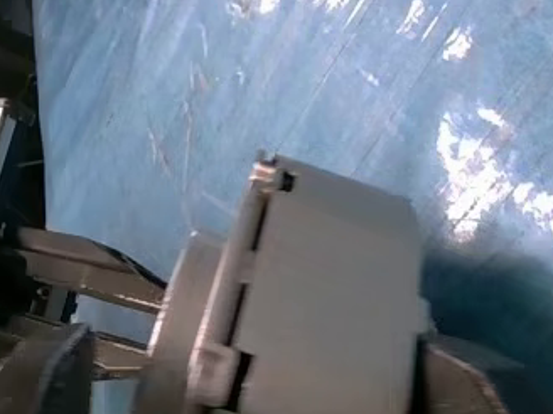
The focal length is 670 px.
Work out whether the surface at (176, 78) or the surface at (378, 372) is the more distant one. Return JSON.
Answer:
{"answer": "surface at (176, 78)"}
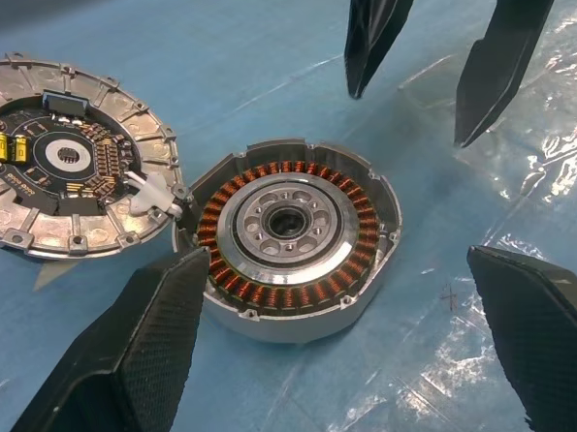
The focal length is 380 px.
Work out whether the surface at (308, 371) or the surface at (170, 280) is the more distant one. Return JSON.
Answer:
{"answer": "surface at (308, 371)"}
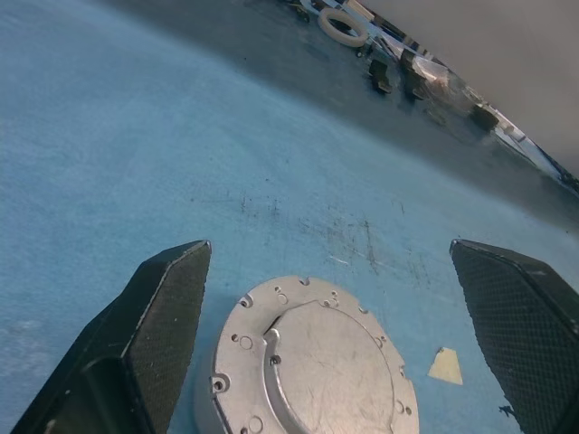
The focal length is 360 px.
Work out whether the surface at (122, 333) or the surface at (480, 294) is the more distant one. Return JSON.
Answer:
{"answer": "surface at (480, 294)"}
